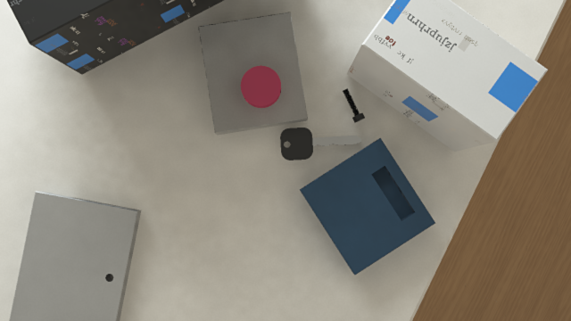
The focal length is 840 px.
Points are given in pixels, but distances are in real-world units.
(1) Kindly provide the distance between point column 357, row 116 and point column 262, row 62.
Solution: ~0.07 meters
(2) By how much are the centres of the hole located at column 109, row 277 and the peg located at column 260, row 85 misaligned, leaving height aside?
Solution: ~0.15 meters
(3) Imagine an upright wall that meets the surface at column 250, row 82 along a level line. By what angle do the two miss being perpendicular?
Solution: ~0°
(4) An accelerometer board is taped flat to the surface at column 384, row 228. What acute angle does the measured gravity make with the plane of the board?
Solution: ~90°
